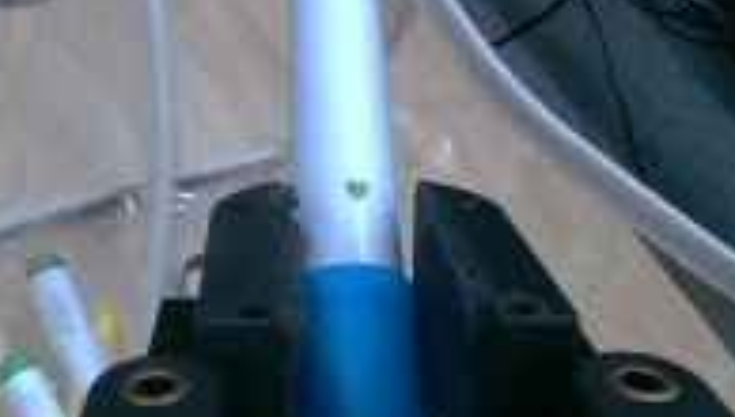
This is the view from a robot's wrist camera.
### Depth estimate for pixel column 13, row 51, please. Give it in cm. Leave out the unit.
39.2

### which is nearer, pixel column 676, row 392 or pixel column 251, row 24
pixel column 676, row 392

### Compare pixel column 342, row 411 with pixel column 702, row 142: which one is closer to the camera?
pixel column 342, row 411

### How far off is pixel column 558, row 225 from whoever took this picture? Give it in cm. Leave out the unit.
46.6

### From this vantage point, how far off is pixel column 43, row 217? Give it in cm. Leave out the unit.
34.5

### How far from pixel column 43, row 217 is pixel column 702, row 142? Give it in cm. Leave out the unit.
156.8

